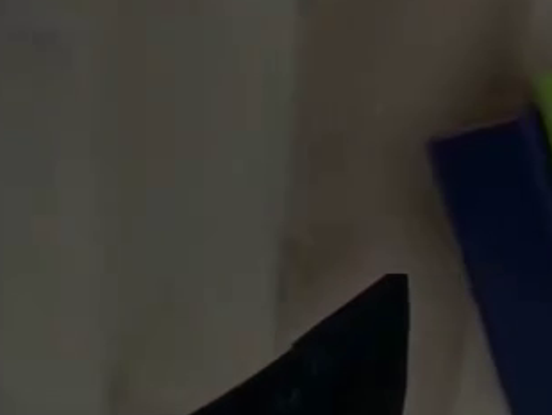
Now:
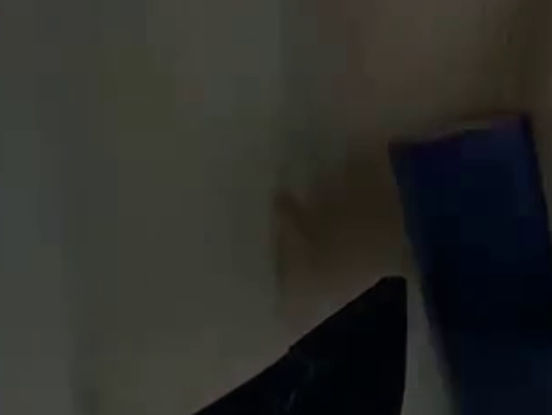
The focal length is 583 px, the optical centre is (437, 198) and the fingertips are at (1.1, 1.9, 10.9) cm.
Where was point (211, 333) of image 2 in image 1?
[221, 336]
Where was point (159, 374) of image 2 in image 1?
[176, 367]
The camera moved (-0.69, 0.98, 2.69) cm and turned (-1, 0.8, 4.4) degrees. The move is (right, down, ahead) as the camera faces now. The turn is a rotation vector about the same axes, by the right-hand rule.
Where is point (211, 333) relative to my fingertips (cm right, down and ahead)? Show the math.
Match in image 1: (221, 336)
Lens distortion: small
With the camera's turn undone = (221, 336) rotated by (1, -0.8, -4.4) degrees = (224, 342)
Parallax in x = 224 − 211 = 13 px
Pixels from centre = 224 − 437 = -213 px
Depth = (focal length × move right − pixels from centre × move ahead) ÷ parallax = (583 × (-0.69) − (-213) × 2.69) ÷ 13 = (-402.27 − (-572.97)) ÷ 13 = 170.7 ÷ 13 = 13.1 cm
Right of the camera = (x − centre x) × depth ÷ focal length = (211 − 437) × 13.1 ÷ 583 = -5.1 cm
Down from the camera = (y − centre y) × depth ÷ focal length = (333 − 198) × 13.1 ÷ 583 = 3.0 cm
From the fingertips = (right, down, depth) − fingertips = (-5.1, 3.0, 13.1) − (1.1, 1.9, 10.9) = (-6.2, 1.1, 2.2) cm
If I closed now, would that point be between the fingertips? no
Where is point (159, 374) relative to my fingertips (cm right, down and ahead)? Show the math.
Match in image 1: (176, 367)
Lens distortion: small
With the camera's turn undone = (176, 367) rotated by (1, -0.8, -4.4) degrees = (181, 377)
Parallax in x = 181 − 159 = 22 px
Pixels from centre = 181 − 437 = -256 px
Depth = (focal length × move right − pixels from centre × move ahead) ÷ parallax = (583 × (-0.69) − (-256) × 2.69) ÷ 22 = (-402.27 − (-688.64)) ÷ 22 = 286.37 ÷ 22 = 13.0 cm
Right of the camera = (x − centre x) × depth ÷ focal length = (159 − 437) × 13.0 ÷ 583 = -6.2 cm
Down from the camera = (y − centre y) × depth ÷ focal length = (374 − 198) × 13.0 ÷ 583 = 3.9 cm
From the fingertips = (right, down, depth) − fingertips = (-6.2, 3.9, 13.0) − (1.1, 1.9, 10.9) = (-7.3, 2.0, 2.1) cm
If I closed now, would that point be between the fingertips? no
